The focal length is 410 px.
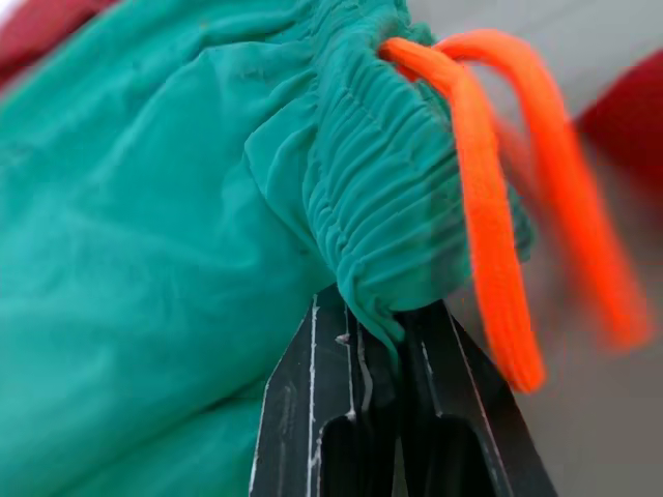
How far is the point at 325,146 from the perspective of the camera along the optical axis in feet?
0.258

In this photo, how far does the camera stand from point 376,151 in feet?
0.224

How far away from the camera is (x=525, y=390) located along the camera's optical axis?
60 mm

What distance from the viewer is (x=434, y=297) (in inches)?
2.53

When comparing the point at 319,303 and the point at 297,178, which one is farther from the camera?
the point at 297,178

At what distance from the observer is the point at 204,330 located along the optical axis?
0.089m

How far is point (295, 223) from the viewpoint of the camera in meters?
0.093

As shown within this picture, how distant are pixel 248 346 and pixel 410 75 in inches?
2.55

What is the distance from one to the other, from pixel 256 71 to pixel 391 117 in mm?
71

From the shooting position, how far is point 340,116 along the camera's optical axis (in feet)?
0.253

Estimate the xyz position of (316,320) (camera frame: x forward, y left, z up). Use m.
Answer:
(0.066, 0.002, -0.012)

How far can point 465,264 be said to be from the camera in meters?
0.062

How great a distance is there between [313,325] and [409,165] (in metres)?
0.030

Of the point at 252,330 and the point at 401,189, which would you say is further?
the point at 252,330

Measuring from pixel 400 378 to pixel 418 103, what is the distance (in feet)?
0.146

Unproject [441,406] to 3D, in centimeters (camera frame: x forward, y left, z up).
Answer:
(5.7, -1.6, -2.3)

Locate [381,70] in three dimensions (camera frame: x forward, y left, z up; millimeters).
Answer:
(74, -9, 32)

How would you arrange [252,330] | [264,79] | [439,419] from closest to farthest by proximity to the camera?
[439,419] < [252,330] < [264,79]

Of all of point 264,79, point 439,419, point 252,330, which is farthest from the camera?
point 264,79

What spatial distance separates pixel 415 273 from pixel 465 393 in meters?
0.019

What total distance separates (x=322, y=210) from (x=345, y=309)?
0.063ft

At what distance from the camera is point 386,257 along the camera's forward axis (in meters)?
0.062

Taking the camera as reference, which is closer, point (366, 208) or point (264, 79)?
point (366, 208)
